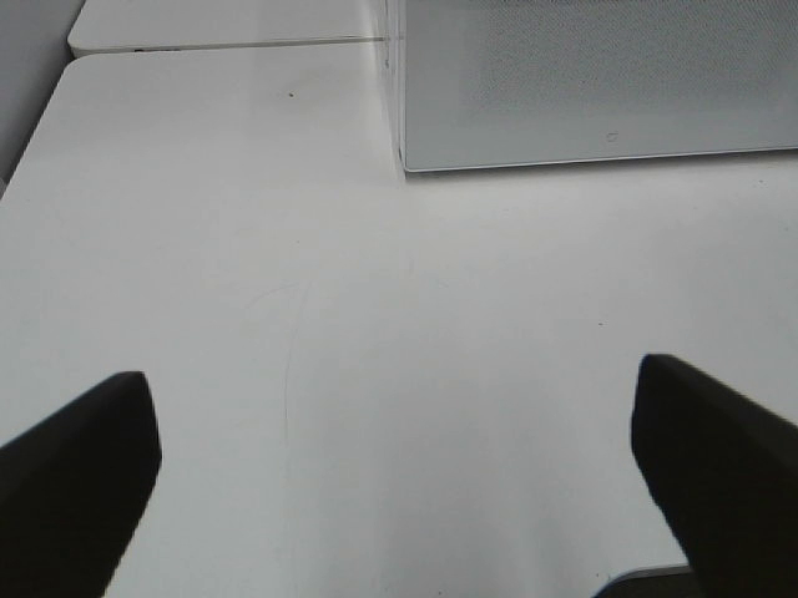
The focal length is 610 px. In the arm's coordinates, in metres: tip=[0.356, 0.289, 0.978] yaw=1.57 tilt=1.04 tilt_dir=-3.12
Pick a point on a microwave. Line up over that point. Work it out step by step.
Microwave: pixel (500, 81)
Where the gripper would land: below the picture
Gap right in the picture ≈ 0.079 m
Gap up in the picture ≈ 0.366 m
Picture right, in the arm's axes = (cos(yaw), sin(yaw)) = (cos(1.57), sin(1.57)) = (0.001, 1.000)
Picture up, in the arm's axes = (-sin(yaw), cos(yaw)) = (-1.000, 0.001)
Move = gap right × picture right + gap up × picture up = 0.079 × (0.001, 1.000) + 0.366 × (-1.000, 0.001) = (-0.366, 0.079) m
Goal = tip + move = (0.356, 0.289) + (-0.366, 0.079) = (-0.010, 0.368) m
Distance to move = √((-0.366)² + 0.079²) = 0.374 m
Lined up before moving (within 0.02 m)? 0.374 ≥ 0.02, so no
